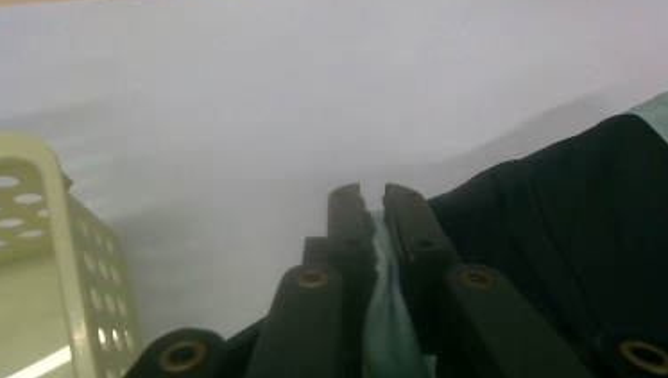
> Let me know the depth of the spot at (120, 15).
24.9 cm
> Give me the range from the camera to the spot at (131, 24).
24.8 cm
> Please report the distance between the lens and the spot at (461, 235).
19.9 cm
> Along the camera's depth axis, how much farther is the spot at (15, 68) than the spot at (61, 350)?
4.6 cm
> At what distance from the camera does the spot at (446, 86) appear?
27.4 cm
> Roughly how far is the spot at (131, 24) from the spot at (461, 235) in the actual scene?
23.8 cm
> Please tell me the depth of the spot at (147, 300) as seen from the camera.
19.5 cm
